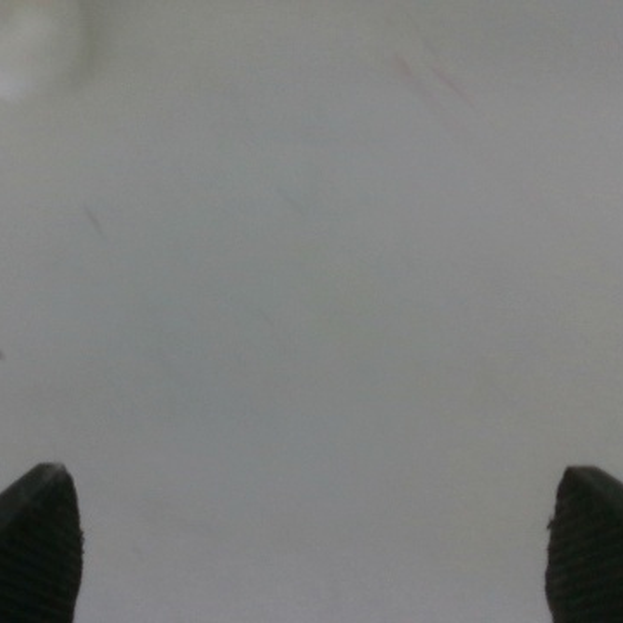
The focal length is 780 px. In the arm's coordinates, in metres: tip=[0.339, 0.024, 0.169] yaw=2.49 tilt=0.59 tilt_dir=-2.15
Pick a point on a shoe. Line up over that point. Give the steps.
Shoe: pixel (18, 40)
Going straight down, the gripper lands at: (314, 513)
Gap right in the picture ≈ -0.116 m
Gap up in the picture ≈ 0.185 m
Picture right, in the arm's axes = (cos(yaw), sin(yaw)) = (cos(2.49), sin(2.49)) = (-0.795, 0.606)
Picture up, in the arm's axes = (-sin(yaw), cos(yaw)) = (-0.606, -0.795)
Move = gap right · picture right + gap up · picture up = -0.116 · (-0.795, 0.606) + 0.185 · (-0.606, -0.795) = (-0.020, -0.217) m
New position = tip + move = (0.339, 0.024) + (-0.020, -0.217) = (0.319, -0.193) m
Distance to move = √((-0.020)² + (-0.217)²) = 0.218 m
Lined up to begin with (within 0.02 m)? 0.218 ≥ 0.02, so no
